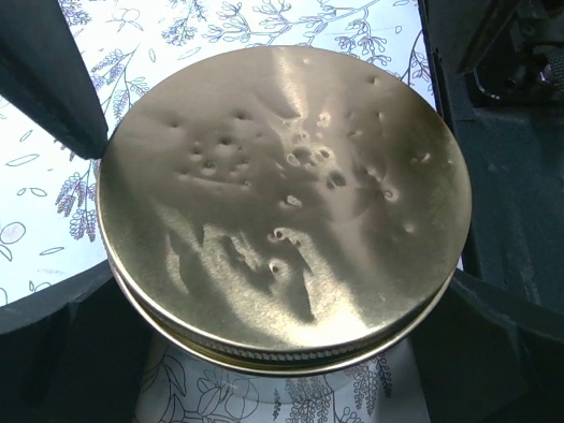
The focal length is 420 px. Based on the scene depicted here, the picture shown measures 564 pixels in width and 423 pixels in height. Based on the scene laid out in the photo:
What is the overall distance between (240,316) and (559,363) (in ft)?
0.169

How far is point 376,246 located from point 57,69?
7.1 cm

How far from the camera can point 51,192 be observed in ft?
0.498

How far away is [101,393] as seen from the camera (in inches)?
3.91

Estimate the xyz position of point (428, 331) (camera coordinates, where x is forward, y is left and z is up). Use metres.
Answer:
(0.118, -0.041, -0.033)

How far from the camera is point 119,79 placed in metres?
0.179

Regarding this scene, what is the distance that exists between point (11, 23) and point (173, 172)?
1.57 inches

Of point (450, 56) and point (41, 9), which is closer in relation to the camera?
point (41, 9)

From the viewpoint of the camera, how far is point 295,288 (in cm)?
8.1

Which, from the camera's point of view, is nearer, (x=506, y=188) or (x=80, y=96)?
(x=80, y=96)

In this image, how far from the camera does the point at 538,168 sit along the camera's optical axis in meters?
0.163

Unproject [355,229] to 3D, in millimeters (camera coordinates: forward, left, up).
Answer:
(88, -15, -4)

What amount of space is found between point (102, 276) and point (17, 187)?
74mm

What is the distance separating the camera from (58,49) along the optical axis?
0.082 metres

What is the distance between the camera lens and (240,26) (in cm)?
19.6

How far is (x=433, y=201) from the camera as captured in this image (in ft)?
0.299

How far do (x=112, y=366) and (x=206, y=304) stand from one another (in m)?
0.043

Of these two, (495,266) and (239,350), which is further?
(495,266)

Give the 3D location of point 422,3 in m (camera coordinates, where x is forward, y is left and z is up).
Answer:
(0.209, -0.072, 0.106)

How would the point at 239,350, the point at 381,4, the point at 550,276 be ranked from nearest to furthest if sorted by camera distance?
1. the point at 239,350
2. the point at 550,276
3. the point at 381,4

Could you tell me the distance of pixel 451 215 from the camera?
0.089 metres

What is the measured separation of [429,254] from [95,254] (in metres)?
0.109

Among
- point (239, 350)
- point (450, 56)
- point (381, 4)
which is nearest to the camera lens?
point (239, 350)
